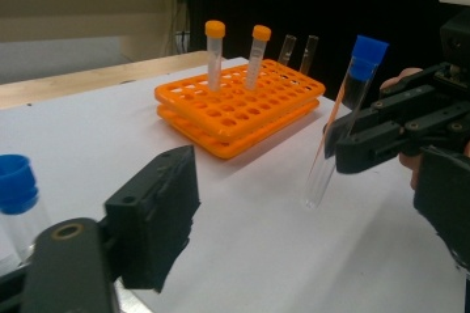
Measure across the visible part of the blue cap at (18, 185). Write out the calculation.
True size ≈ 2.3 cm
Endpoints: (18, 155), (18, 212)
Size in the image = 212 − 155 = 57 px
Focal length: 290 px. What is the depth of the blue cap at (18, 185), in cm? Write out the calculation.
Depth = focal length × true size ÷ size in the image = 290 × 2.3 ÷ 57 = 11.7 cm
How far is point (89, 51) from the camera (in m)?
1.973
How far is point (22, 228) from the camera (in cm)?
11.7
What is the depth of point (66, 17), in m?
1.290
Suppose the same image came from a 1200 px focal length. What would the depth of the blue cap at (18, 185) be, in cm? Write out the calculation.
Depth = focal length × true size ÷ size in the image = 1200 × 2.3 ÷ 57 = 48.4 cm
